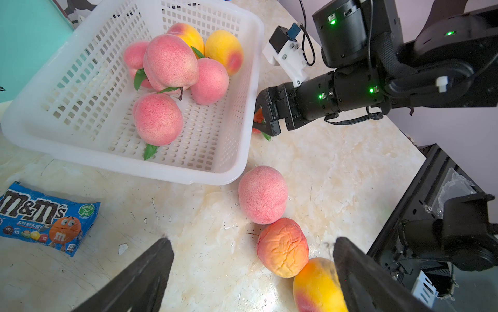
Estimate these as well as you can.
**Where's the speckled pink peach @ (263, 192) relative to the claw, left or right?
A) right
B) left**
A

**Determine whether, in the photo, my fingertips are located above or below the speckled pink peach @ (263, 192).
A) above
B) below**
B

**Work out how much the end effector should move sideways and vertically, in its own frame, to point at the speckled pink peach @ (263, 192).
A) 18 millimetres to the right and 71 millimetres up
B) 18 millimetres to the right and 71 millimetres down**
B

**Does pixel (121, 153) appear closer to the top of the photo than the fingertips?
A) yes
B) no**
A

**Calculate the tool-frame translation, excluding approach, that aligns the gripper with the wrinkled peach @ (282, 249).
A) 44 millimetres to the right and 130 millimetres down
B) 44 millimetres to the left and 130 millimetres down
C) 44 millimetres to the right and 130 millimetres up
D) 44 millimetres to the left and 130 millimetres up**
A

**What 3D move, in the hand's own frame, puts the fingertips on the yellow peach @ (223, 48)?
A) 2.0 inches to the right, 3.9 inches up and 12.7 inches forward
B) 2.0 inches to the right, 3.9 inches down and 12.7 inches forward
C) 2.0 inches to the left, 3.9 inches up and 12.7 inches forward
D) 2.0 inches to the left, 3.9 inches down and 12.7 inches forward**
C

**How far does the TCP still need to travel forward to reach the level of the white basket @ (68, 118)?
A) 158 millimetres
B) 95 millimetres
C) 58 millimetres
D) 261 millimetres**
A

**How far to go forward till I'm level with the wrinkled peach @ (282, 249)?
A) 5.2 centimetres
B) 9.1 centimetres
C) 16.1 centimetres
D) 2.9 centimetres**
B

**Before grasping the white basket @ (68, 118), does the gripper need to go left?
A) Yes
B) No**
A

